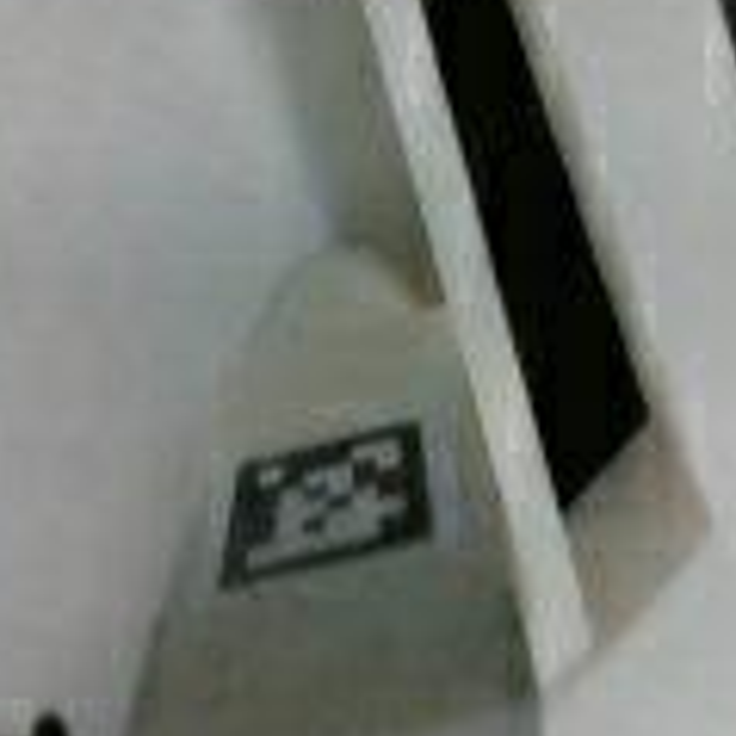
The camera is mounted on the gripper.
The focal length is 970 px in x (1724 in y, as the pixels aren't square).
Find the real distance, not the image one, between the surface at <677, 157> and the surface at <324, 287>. 54 millimetres
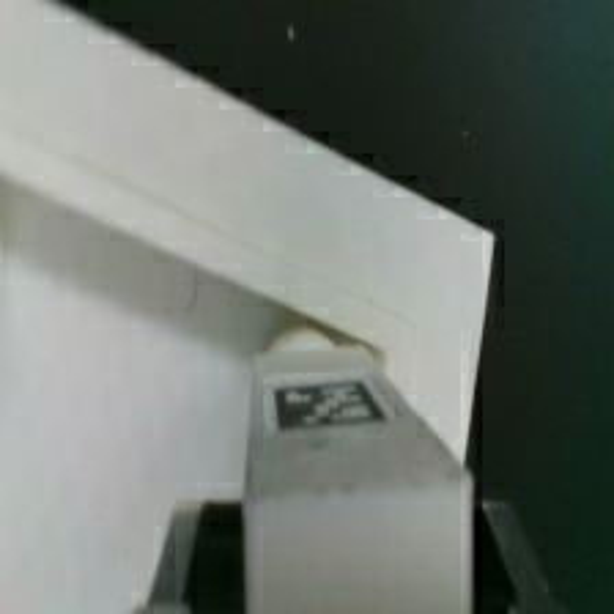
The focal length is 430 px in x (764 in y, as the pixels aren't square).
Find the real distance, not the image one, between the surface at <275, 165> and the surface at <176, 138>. 26 millimetres
